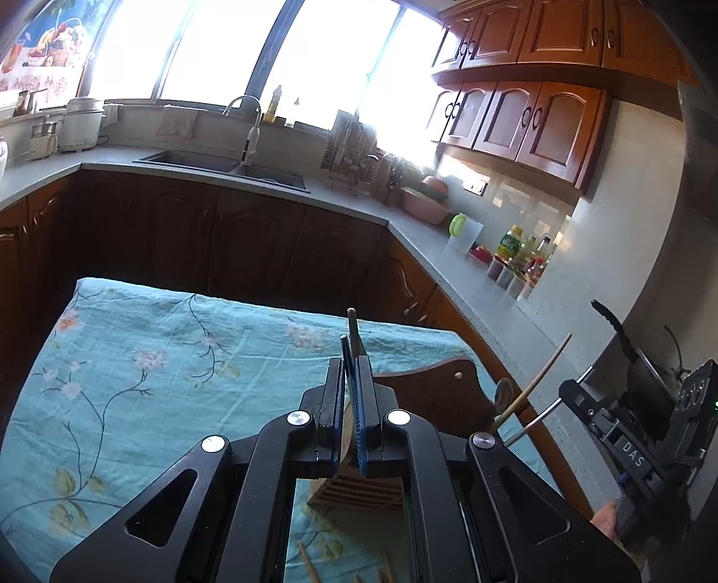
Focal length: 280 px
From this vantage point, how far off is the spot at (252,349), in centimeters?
That's 36.4 cm.
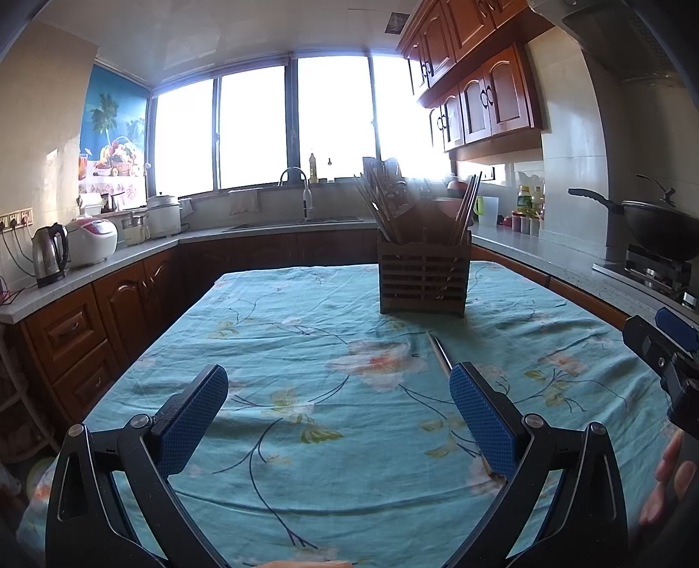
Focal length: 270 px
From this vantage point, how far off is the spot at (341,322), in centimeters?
That's 40.2 cm.
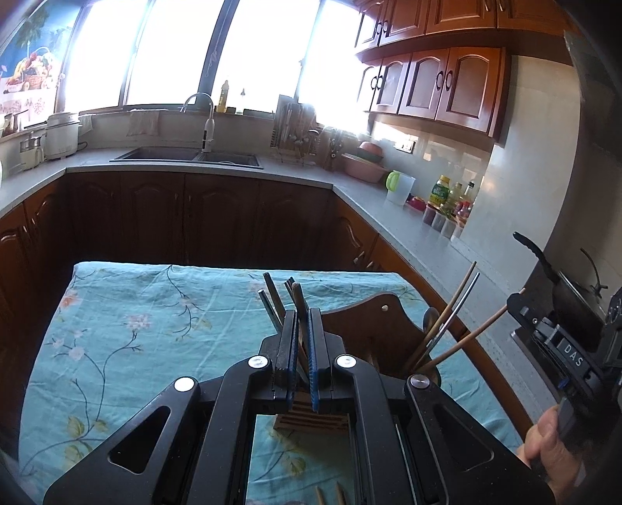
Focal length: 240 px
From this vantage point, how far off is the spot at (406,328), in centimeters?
That's 21.1 cm.
